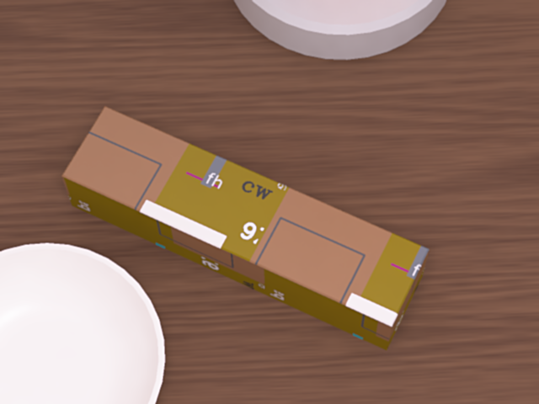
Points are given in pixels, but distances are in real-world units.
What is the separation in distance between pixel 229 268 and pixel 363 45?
15.5 cm

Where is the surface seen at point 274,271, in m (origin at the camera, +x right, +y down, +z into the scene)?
(0.002, 0.035, 0.694)

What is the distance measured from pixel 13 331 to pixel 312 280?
163 millimetres

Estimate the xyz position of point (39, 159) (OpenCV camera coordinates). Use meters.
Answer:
(-0.130, -0.024, 0.766)

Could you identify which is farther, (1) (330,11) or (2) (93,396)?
(1) (330,11)

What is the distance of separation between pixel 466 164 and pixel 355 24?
0.100 metres

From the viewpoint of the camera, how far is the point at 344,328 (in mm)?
717

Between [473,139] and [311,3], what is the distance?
119 mm

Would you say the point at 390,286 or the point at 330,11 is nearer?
the point at 390,286

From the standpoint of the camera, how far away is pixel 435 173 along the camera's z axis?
0.760 metres

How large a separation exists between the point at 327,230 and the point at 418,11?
149mm

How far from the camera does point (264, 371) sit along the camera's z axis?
0.713 m

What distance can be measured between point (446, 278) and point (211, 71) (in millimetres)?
183

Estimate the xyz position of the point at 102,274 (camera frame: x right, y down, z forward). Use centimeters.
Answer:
(-8.8, 3.8, 71.4)

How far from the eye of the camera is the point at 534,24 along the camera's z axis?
80.0 cm

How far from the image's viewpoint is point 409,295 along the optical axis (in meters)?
0.704

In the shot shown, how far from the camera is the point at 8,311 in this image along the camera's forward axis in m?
0.721

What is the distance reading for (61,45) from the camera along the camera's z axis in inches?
31.41

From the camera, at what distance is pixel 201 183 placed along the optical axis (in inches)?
28.15

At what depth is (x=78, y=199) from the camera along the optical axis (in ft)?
2.421
